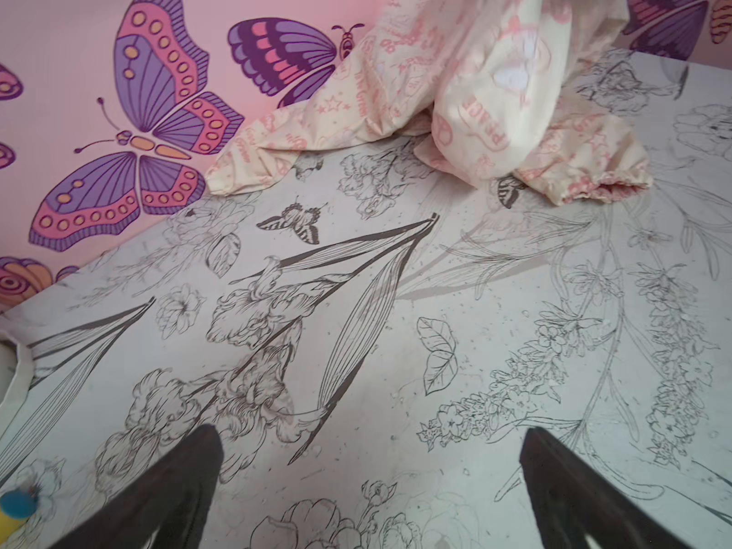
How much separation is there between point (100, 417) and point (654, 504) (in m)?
0.436

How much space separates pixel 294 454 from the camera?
0.778 ft

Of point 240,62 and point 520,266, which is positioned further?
point 240,62

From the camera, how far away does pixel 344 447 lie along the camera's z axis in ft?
0.760

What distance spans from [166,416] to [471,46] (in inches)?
17.02

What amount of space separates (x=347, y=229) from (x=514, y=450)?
259mm

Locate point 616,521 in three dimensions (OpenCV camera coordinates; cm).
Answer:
(5.0, 4.5, 6.0)

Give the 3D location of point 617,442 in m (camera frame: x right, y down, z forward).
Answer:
(0.171, 0.106, 0.204)

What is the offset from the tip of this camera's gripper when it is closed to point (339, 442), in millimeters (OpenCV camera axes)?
(-23, 69, 138)

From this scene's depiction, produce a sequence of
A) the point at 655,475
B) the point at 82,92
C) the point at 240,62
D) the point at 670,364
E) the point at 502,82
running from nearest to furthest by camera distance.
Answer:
the point at 655,475 < the point at 670,364 < the point at 502,82 < the point at 82,92 < the point at 240,62

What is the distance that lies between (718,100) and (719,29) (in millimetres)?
162

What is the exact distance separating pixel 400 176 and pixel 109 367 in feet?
1.253

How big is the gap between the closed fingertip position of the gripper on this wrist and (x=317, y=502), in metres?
0.161

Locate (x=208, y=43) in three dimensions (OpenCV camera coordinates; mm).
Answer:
(-200, -277, 395)

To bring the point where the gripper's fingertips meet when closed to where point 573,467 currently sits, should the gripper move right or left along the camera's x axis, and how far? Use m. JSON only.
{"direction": "right", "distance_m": 0.047}

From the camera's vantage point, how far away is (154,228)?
44.3cm

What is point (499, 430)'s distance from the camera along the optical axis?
223 mm

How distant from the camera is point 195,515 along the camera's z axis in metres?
0.086

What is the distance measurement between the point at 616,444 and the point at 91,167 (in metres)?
0.600

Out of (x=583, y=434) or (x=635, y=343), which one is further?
(x=635, y=343)

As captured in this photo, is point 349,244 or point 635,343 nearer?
point 635,343

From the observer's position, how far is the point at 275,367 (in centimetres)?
28.5

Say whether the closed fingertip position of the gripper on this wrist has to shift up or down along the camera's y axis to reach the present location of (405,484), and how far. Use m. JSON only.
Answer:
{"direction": "down", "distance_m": 0.088}

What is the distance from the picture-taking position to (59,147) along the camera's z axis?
0.372 metres

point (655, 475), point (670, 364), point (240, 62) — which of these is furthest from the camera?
point (240, 62)

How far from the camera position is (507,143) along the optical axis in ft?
0.953

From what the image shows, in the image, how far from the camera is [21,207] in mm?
383
